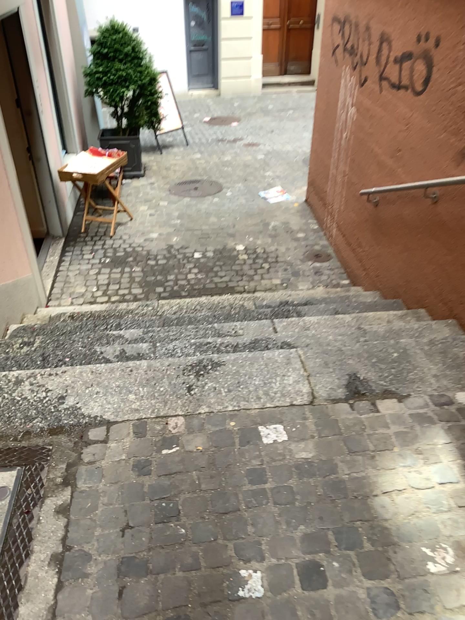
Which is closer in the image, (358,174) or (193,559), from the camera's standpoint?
(193,559)

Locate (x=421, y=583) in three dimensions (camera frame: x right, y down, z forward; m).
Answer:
(0.58, 0.85, 1.56)

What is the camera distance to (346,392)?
2.30 m

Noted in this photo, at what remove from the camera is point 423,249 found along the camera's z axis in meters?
3.33

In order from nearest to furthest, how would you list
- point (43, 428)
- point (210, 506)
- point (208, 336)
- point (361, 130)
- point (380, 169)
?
point (210, 506) < point (43, 428) < point (208, 336) < point (380, 169) < point (361, 130)

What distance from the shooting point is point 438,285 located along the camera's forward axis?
3.19 meters

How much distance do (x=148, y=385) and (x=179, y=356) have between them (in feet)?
1.04

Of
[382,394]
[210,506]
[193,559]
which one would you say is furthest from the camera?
[382,394]

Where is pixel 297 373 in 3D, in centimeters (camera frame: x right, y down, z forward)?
(31, 33, 242)

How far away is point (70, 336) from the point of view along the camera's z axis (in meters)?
3.27

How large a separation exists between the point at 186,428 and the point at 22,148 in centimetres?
317

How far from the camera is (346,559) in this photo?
5.32 feet

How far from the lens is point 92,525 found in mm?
1737

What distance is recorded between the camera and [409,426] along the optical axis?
2.11m

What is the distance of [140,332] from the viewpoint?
3309mm

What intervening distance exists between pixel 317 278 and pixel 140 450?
3120 millimetres

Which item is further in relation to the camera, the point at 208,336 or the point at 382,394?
the point at 208,336

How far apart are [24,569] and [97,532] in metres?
0.24

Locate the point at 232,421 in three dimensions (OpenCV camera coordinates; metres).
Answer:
(0.00, 0.50, 2.16)

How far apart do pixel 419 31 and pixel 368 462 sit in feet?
8.93

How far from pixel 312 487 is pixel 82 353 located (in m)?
1.58

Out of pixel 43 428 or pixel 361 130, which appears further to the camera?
pixel 361 130

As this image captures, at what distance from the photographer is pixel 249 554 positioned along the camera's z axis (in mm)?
1637
